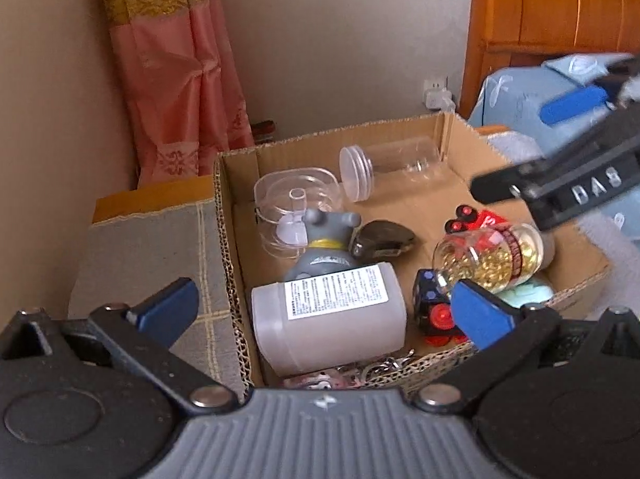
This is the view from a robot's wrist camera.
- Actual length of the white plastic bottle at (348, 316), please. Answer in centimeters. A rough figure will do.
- 8 centimeters
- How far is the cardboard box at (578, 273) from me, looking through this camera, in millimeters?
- 246 millimeters
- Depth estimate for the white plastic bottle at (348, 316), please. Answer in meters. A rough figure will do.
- 0.20 meters
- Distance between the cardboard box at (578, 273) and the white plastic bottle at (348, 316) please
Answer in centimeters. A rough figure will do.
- 19 centimeters
